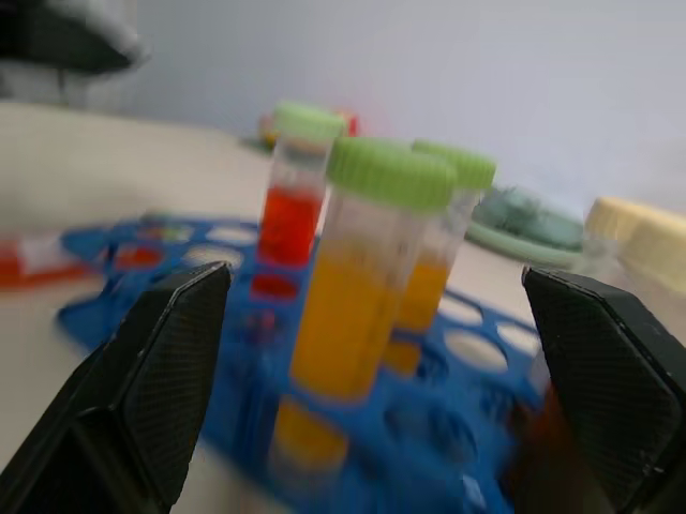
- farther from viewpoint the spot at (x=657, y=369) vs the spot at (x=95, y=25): spot at (x=95, y=25)
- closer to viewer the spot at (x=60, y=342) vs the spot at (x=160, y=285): spot at (x=160, y=285)
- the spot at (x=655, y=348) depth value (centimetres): 6
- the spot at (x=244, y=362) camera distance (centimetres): 14
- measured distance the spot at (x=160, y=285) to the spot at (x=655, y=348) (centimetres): 8
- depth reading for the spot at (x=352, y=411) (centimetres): 13
